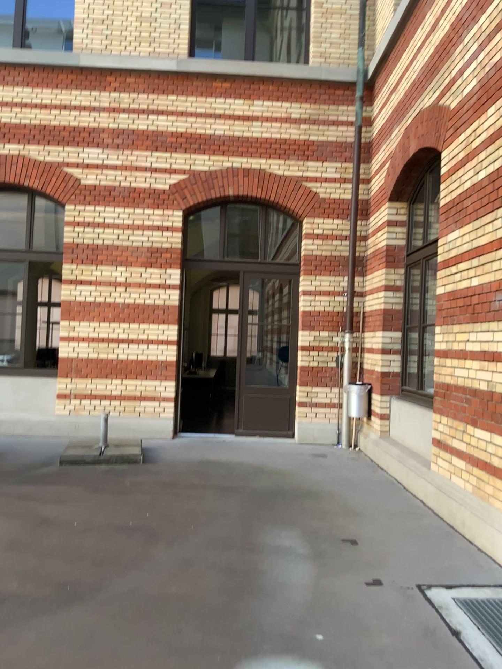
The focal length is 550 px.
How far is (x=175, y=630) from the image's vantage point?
2.65m

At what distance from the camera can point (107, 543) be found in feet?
12.1

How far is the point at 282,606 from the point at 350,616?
0.35 m

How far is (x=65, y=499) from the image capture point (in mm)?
4594

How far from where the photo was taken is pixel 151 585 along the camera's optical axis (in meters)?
3.12

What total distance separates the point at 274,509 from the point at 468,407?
1.73m

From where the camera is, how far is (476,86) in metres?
4.28

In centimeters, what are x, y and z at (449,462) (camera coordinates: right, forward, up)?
(161, 453, -106)

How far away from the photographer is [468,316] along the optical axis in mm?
4312

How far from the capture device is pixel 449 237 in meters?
4.65

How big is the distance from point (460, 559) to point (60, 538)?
2.63 metres

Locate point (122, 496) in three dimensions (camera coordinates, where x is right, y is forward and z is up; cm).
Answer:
(-110, 475, -140)

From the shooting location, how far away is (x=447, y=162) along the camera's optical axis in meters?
4.66

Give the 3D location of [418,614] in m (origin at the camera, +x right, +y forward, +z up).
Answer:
(0.85, 2.83, -1.44)

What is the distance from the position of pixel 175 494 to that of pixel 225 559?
147 cm

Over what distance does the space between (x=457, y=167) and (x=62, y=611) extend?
13.7ft

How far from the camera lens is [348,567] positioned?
11.2ft
